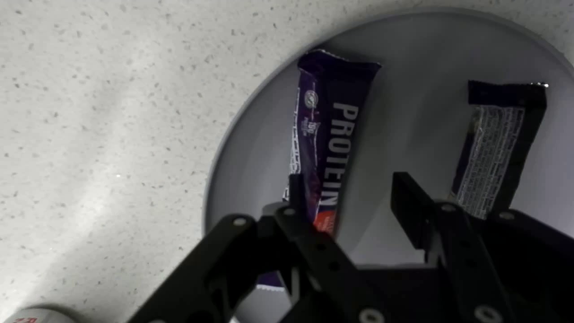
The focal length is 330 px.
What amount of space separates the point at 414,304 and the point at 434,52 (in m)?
0.16

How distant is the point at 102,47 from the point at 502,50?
0.743ft

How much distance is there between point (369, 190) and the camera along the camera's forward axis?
21.9cm

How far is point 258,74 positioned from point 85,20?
0.10 m

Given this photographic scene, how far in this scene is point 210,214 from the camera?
202 mm

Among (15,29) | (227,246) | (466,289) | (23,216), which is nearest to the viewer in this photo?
(466,289)

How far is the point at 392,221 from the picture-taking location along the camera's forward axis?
226mm

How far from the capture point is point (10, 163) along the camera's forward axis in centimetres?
19.5

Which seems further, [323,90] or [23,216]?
[23,216]

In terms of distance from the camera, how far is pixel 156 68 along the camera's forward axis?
18.6 centimetres

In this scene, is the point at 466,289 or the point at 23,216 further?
the point at 23,216

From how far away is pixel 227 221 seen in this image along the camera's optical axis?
0.12m

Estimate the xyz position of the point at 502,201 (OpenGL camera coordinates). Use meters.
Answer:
(0.135, -0.028, -0.207)

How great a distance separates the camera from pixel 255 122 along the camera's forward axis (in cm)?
19.0

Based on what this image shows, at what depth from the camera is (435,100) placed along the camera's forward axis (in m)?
0.20

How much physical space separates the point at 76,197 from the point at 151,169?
5.1cm

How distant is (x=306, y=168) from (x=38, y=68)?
15.8 cm

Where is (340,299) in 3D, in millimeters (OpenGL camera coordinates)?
(11, -32, -74)

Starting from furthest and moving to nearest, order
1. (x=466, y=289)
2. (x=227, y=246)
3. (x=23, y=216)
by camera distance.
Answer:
(x=23, y=216) > (x=227, y=246) > (x=466, y=289)

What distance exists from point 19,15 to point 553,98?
1.010 feet

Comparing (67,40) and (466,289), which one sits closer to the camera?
(466,289)

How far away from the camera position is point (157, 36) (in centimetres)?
18.1

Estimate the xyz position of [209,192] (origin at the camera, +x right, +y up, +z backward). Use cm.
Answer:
(-4.8, -2.1, -19.4)
